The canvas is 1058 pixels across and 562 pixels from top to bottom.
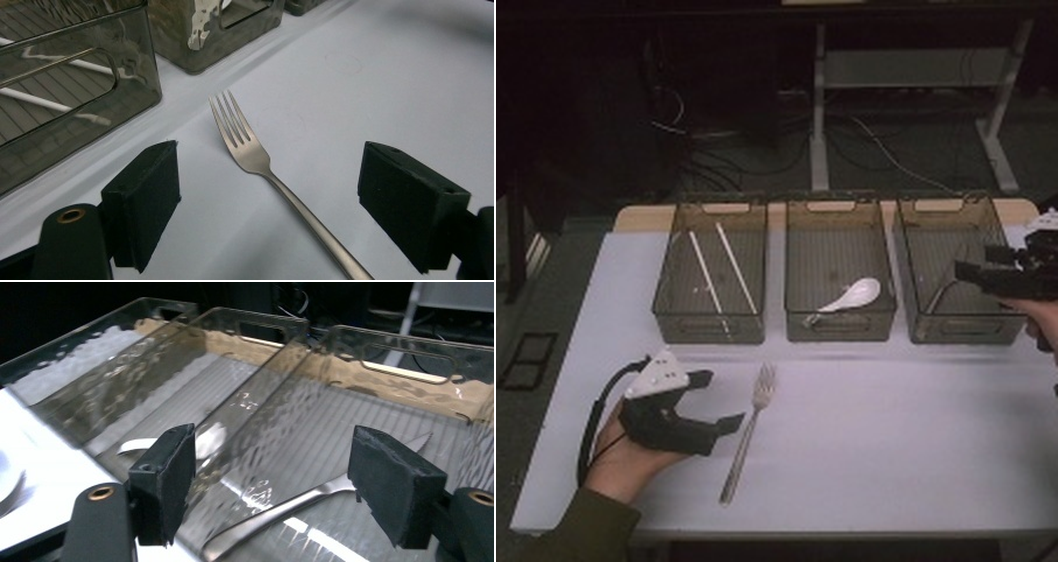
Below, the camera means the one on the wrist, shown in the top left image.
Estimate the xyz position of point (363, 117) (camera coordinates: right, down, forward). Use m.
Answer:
(0.101, -0.020, 0.218)

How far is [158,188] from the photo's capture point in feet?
0.260

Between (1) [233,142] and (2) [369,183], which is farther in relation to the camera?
(1) [233,142]

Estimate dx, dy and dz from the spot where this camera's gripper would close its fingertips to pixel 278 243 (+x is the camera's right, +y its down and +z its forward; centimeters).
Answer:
(0.8, 5.2, 3.1)

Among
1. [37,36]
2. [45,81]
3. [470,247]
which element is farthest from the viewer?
[45,81]

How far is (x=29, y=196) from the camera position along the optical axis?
0.485ft

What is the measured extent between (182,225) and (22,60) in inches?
4.47

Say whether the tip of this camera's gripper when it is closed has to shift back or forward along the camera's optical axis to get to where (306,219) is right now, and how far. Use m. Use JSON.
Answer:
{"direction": "forward", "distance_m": 0.036}

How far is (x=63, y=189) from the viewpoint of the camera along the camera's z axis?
153mm

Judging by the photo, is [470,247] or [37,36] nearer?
[470,247]

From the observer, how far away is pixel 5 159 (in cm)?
13.5

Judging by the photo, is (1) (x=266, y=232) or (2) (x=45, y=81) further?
(2) (x=45, y=81)

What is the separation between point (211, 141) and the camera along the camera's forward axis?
7.35 inches

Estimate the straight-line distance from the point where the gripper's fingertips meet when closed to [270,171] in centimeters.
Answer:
6.1

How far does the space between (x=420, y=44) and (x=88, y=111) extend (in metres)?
0.360

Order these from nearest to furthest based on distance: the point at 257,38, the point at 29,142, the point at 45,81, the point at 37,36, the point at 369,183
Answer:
the point at 369,183 < the point at 37,36 < the point at 29,142 < the point at 45,81 < the point at 257,38

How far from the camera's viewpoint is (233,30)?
0.238 m

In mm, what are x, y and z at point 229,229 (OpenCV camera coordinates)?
(-11, 52, 147)

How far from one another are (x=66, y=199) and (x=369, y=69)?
0.286m

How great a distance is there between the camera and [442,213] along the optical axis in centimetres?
6.5

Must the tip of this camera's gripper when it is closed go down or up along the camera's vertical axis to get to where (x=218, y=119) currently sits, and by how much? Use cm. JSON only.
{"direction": "up", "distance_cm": 2.3}

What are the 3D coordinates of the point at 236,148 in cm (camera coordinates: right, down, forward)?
(-0.8, 0.6, 18.1)

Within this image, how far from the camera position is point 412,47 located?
303 millimetres

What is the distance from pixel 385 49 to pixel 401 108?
10.3 centimetres

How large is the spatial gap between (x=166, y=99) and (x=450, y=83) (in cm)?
28.6

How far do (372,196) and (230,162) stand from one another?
10.3 centimetres

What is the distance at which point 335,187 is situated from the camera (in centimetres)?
17.1
